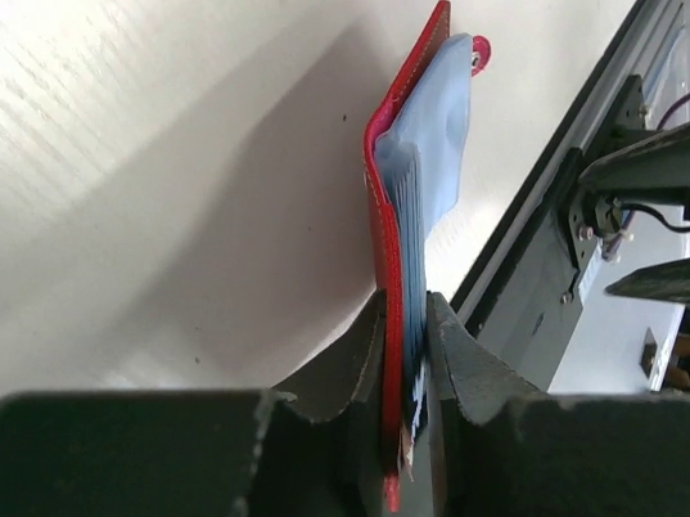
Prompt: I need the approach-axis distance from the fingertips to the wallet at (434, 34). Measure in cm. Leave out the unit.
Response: 8.3

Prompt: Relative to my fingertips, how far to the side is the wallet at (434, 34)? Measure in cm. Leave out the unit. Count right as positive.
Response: 0.9

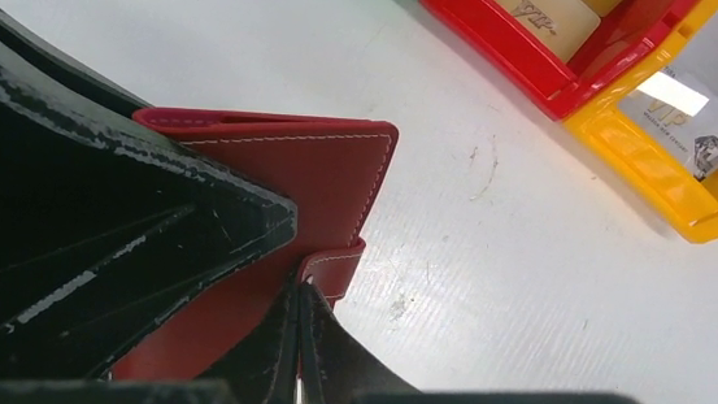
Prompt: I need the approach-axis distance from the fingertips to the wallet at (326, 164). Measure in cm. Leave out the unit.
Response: 1.9

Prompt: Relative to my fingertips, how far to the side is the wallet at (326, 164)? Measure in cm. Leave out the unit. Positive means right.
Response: 0.7

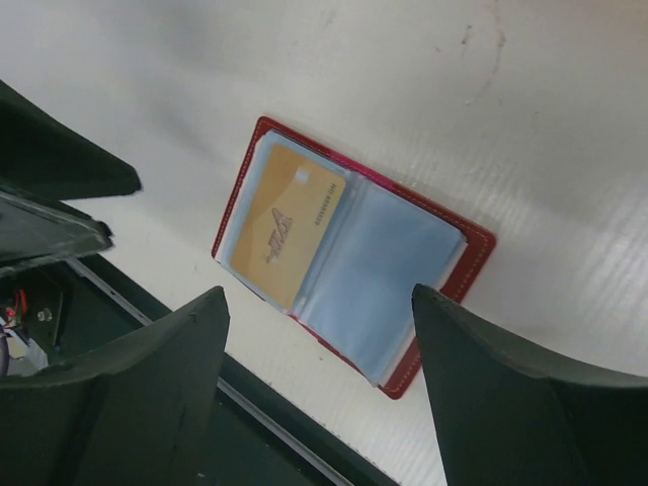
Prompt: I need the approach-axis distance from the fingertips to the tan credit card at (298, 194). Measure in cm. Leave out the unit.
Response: 8.6

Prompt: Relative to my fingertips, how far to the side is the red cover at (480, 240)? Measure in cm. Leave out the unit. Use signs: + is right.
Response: 7.7

